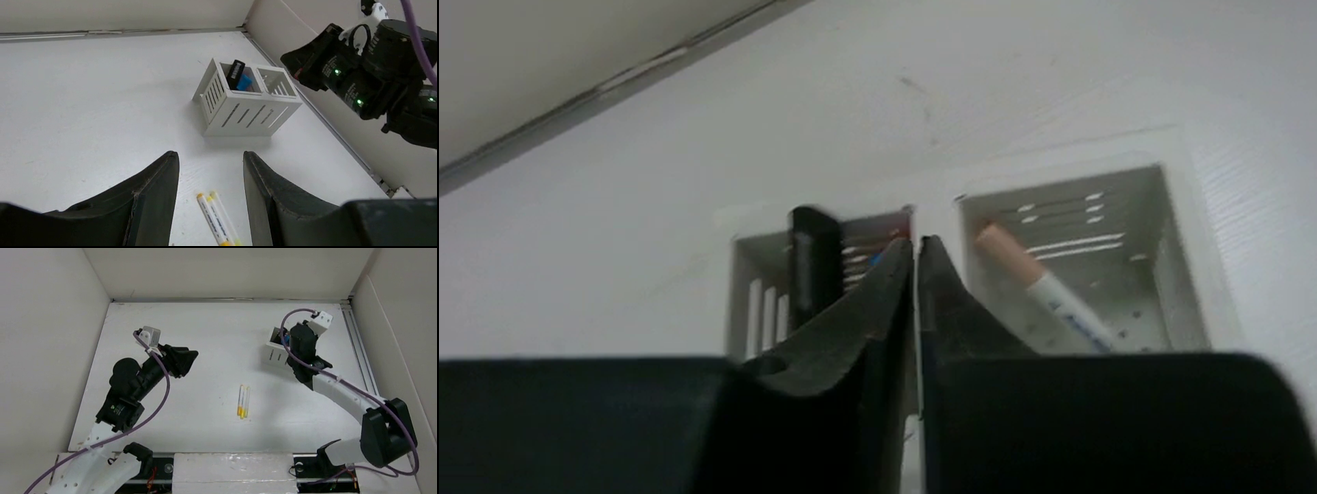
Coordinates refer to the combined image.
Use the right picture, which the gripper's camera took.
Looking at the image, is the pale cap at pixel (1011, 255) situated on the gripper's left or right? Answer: right
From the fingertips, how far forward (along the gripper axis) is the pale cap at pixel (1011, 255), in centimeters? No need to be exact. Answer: 5 centimeters
